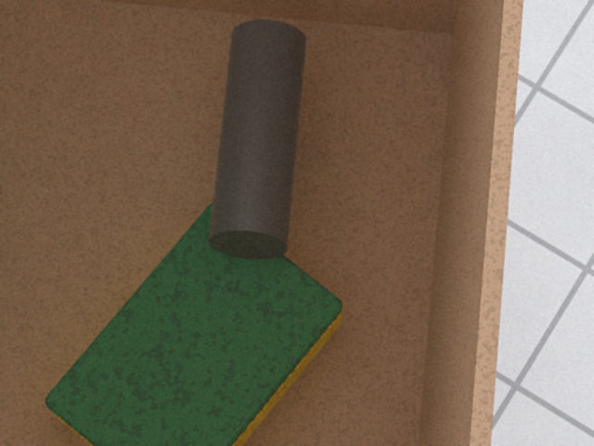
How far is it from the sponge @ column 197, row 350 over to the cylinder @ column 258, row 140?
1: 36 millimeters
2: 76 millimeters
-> 2
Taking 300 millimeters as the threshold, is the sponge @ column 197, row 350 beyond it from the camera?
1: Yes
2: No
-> 1
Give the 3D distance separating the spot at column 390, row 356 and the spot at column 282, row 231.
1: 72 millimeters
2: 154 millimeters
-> 1
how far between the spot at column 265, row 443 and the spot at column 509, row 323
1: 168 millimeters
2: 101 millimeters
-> 2
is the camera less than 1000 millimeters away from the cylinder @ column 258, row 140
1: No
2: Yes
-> 2
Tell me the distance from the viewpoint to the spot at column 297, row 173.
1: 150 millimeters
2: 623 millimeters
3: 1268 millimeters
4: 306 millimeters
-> 2
